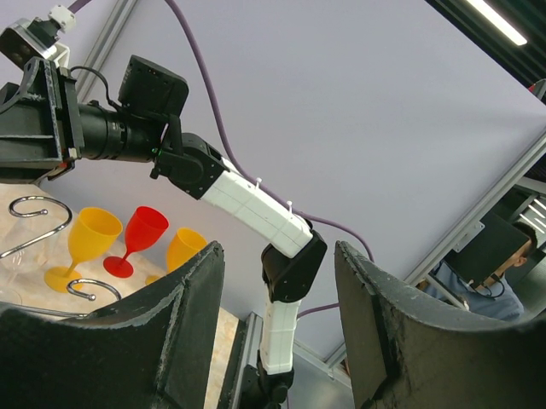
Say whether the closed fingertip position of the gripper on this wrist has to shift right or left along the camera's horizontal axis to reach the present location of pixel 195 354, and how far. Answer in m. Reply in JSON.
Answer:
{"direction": "left", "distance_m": 0.025}

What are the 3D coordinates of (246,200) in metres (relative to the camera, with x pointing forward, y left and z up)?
(0.459, 0.043, 0.006)

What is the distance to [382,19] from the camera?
77.4 cm

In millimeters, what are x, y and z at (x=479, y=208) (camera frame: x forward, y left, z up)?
(887, -542, -9)

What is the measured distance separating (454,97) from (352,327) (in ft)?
2.875

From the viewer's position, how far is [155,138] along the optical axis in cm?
40.3

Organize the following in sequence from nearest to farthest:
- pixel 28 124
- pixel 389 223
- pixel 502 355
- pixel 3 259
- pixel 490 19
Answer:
pixel 502 355 < pixel 28 124 < pixel 3 259 < pixel 389 223 < pixel 490 19

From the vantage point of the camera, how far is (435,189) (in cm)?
88.9

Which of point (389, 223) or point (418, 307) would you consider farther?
point (389, 223)

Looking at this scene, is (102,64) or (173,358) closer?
(173,358)

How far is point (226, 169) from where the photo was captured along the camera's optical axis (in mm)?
434

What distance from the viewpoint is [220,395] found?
70.3 cm

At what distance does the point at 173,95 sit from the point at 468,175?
799 millimetres

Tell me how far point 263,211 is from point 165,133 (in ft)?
0.547

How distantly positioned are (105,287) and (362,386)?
2.539 feet

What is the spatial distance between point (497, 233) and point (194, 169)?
0.972 m

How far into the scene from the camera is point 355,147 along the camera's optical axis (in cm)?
86.3

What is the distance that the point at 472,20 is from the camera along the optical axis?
266.9cm

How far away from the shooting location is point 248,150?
0.877 meters

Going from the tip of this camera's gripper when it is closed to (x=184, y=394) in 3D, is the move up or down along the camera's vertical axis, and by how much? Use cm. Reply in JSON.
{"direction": "down", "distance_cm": 3.2}

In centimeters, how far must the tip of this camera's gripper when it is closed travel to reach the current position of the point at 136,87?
30.1

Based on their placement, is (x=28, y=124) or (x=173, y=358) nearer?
(x=173, y=358)

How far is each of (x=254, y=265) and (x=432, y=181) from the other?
0.547 meters

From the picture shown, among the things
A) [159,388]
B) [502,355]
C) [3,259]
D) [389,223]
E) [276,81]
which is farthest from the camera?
[389,223]

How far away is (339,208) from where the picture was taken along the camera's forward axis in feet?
2.995

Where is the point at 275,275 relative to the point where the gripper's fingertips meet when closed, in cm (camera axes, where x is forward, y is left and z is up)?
(38.0, 0.3, -9.3)

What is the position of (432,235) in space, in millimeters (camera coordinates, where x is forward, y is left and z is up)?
(927, -435, -86)
